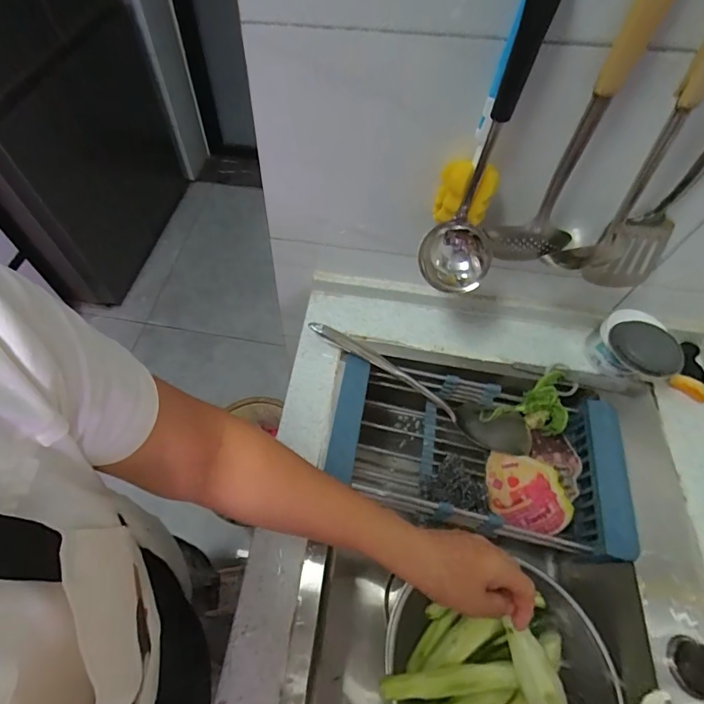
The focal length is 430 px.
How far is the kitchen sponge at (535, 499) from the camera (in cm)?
57.7
